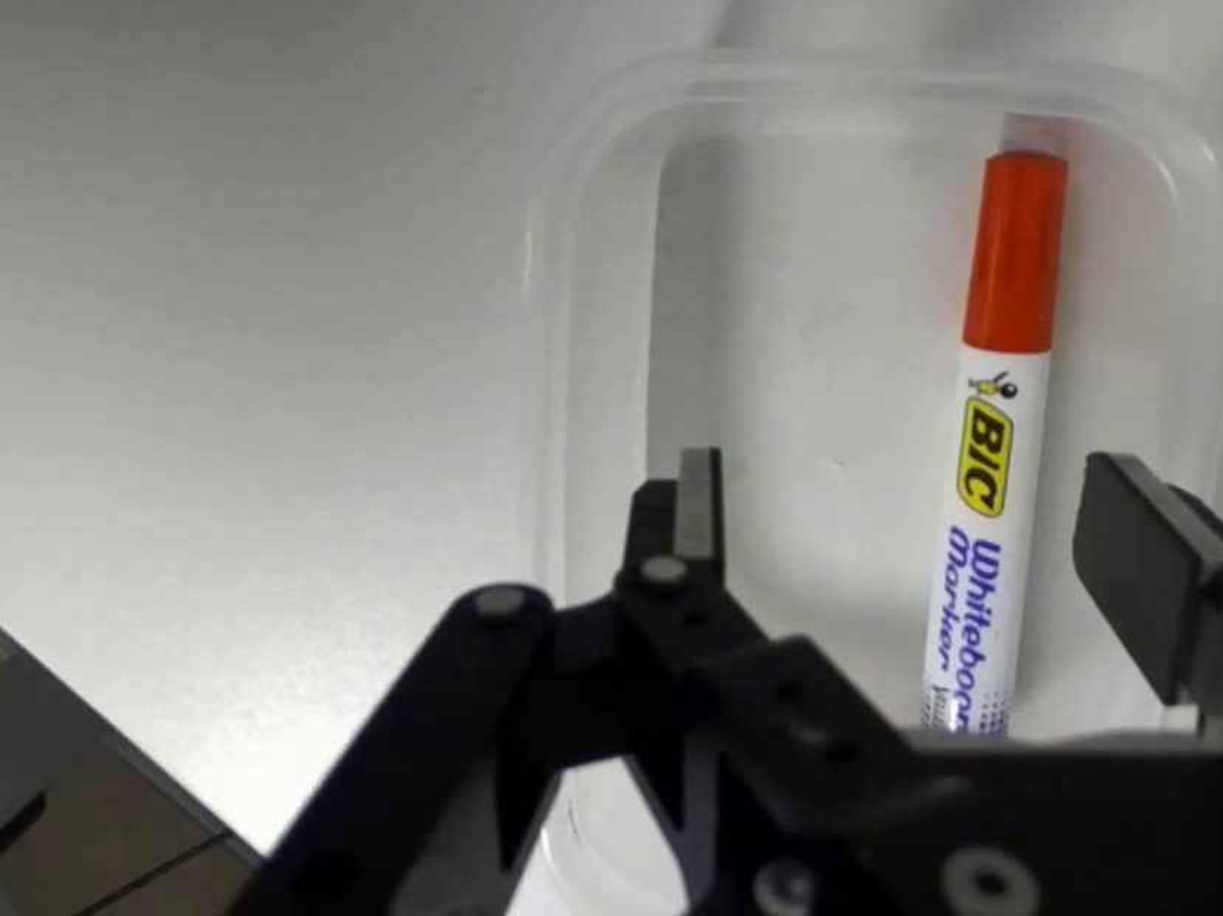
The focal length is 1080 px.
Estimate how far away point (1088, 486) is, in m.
0.167
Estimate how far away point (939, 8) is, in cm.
20.4
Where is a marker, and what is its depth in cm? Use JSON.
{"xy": [986, 537], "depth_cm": 21.5}
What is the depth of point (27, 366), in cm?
24.0
